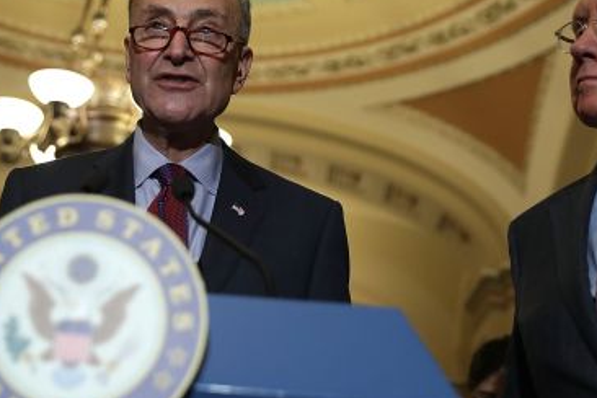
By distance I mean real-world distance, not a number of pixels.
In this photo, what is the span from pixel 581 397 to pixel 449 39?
23.1 ft

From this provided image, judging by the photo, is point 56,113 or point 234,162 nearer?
point 234,162

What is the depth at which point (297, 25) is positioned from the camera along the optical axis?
903cm

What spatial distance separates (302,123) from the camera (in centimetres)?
938

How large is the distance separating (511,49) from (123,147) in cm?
668

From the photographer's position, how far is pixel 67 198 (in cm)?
111

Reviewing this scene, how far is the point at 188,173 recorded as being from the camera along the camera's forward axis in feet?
6.20

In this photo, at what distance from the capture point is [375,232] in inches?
432

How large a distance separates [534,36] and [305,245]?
659 cm

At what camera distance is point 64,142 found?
615cm

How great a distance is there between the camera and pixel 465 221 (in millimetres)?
9713

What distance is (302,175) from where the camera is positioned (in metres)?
9.97

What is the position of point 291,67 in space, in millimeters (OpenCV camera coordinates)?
(-52, -909, 9218)

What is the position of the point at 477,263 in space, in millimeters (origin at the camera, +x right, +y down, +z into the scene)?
(1362, 492, 10144)

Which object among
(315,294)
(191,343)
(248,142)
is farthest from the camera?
(248,142)

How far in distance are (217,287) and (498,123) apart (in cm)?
733

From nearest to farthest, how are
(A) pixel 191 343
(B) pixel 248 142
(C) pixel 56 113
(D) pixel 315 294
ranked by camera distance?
1. (A) pixel 191 343
2. (D) pixel 315 294
3. (C) pixel 56 113
4. (B) pixel 248 142

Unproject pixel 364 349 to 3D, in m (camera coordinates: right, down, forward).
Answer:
(0.06, 0.13, 1.15)

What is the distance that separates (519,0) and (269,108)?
2042 mm

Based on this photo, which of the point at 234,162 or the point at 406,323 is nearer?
the point at 406,323

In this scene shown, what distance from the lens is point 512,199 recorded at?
29.6ft

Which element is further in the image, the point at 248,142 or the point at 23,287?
the point at 248,142

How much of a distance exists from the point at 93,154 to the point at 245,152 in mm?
7772
